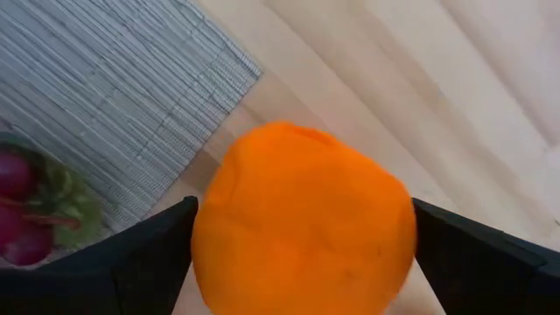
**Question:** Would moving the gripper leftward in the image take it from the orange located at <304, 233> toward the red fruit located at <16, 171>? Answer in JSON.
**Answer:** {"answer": "yes"}

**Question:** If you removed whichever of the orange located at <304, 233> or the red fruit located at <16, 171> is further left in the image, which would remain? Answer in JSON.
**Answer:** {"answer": "the orange"}

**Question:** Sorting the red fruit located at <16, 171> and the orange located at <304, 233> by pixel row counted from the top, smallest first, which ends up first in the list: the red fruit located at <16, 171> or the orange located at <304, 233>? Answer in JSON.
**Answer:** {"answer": "the red fruit"}

